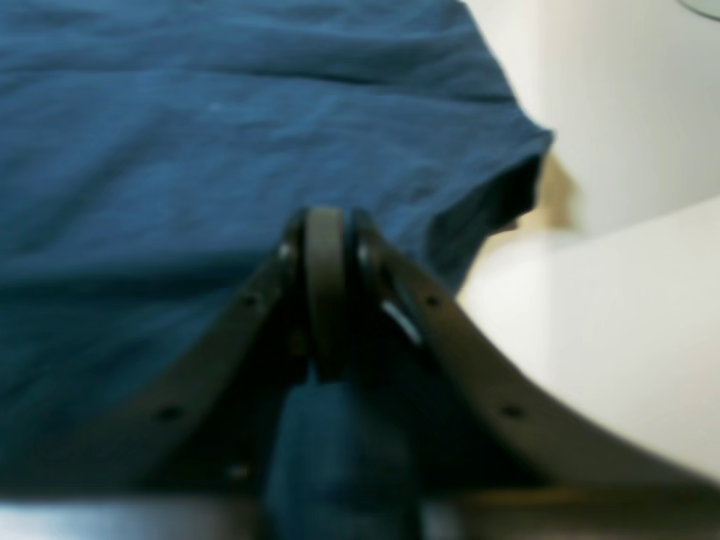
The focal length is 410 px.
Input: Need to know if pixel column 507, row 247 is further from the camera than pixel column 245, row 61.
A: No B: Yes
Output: A
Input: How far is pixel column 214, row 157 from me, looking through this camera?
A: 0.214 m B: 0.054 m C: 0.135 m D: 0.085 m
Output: A
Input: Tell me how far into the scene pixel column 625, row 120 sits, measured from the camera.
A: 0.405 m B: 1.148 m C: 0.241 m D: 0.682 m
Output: C
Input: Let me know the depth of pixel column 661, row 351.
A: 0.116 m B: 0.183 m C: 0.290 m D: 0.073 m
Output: B
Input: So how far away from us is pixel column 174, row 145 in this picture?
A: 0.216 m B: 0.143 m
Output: A
